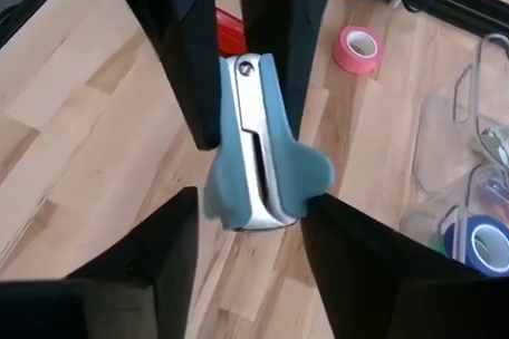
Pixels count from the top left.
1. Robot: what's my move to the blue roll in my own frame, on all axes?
Roughly 25.0cm to the right, 16.8cm down and 18.4cm forward.
